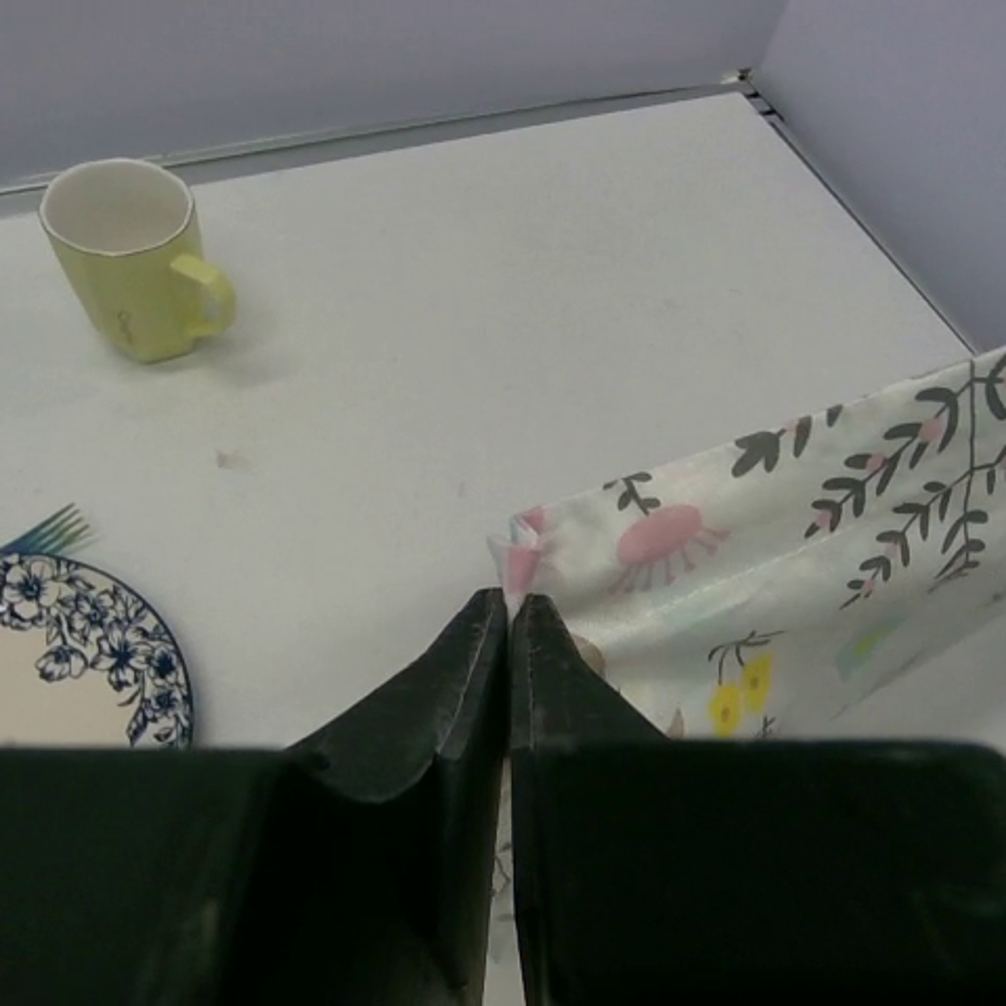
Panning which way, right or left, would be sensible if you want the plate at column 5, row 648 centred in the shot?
Left

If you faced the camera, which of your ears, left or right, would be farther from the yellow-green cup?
Left

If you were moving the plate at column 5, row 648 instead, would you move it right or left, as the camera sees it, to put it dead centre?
Right

